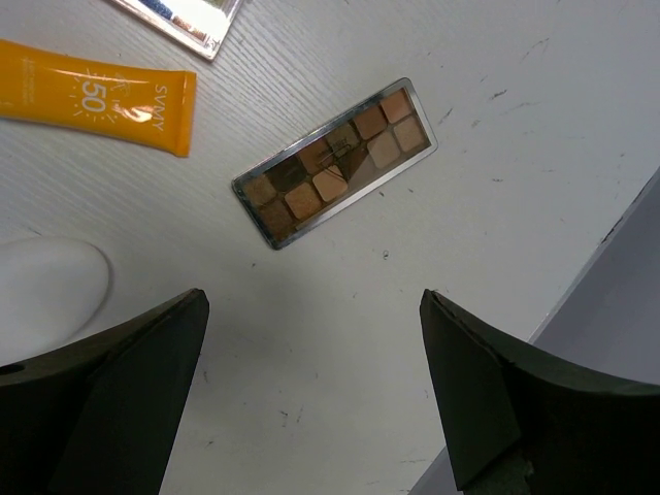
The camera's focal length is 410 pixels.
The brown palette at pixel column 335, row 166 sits 25.8 cm from the camera.
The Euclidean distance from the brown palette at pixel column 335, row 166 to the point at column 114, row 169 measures 13.0 cm.
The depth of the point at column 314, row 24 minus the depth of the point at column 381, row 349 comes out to -7.0 cm.
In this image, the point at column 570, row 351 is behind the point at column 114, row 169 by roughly 13.4 cm.
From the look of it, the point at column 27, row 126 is 21.1 cm from the camera.
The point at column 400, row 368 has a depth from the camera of 31.7 cm.
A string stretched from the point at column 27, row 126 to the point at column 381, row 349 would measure 26.2 cm.
